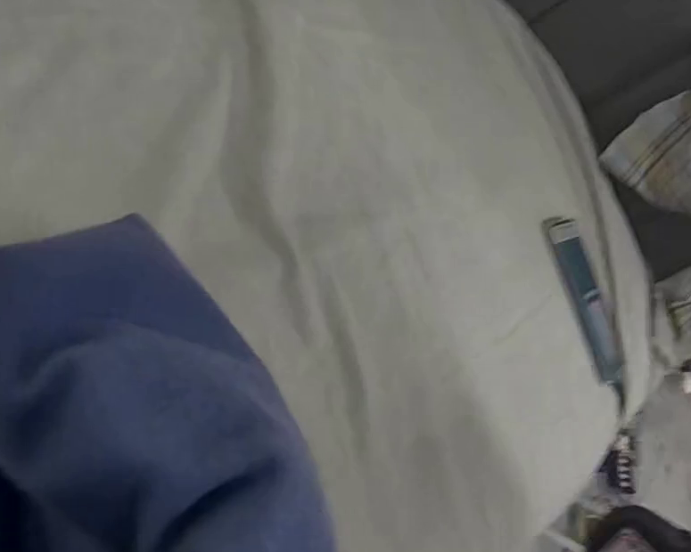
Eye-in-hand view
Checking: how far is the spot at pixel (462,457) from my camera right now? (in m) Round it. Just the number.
0.26
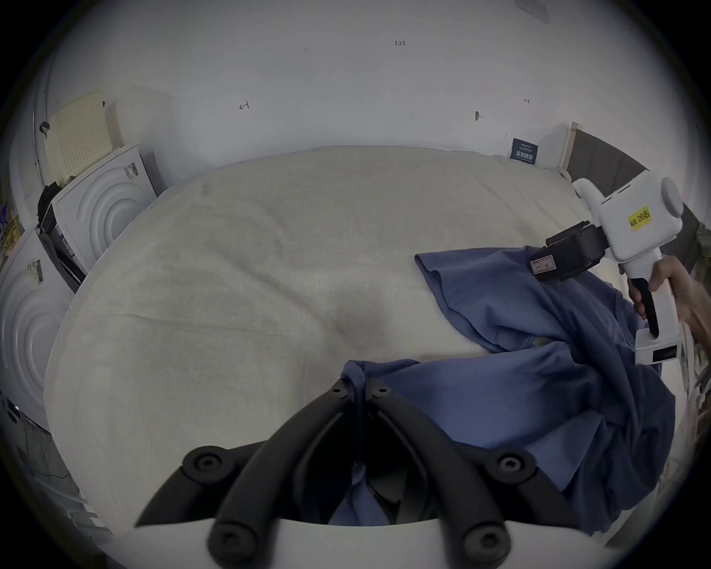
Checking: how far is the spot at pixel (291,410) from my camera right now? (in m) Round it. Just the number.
0.13
